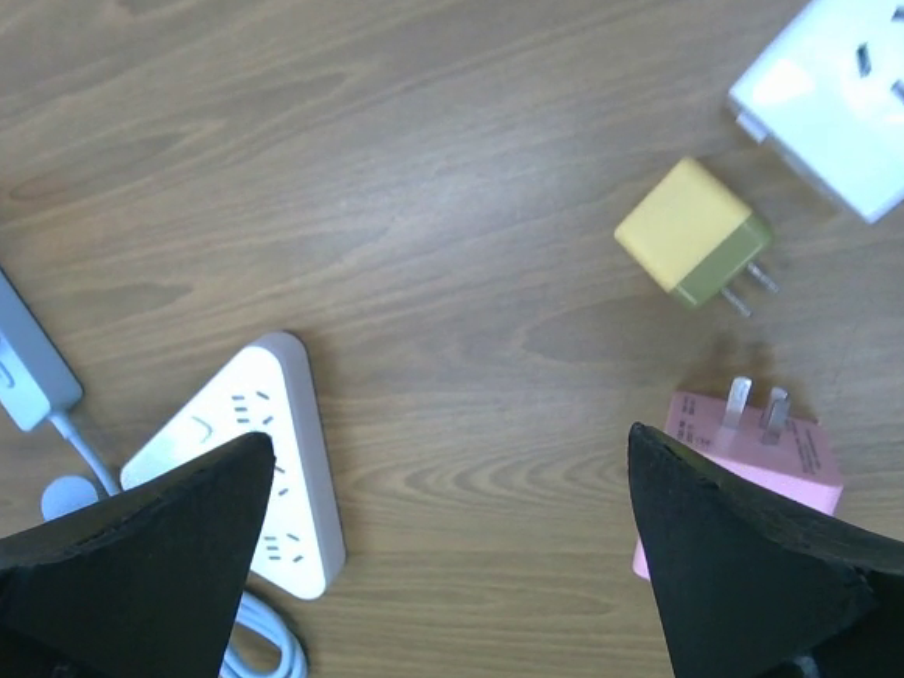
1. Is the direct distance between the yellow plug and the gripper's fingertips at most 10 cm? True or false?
false
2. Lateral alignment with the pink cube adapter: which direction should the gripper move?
right
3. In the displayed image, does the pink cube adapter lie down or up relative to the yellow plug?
down
